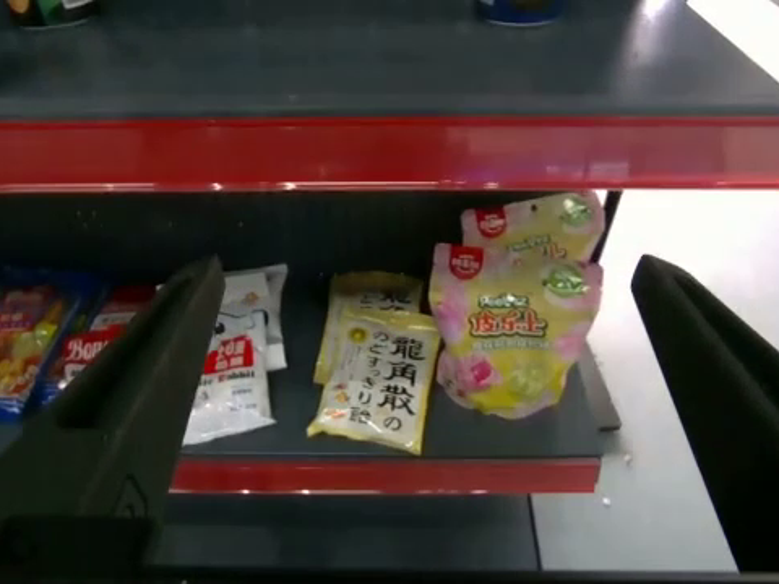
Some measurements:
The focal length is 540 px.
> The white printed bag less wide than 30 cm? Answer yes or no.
yes
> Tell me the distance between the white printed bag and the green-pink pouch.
about 17.7 cm
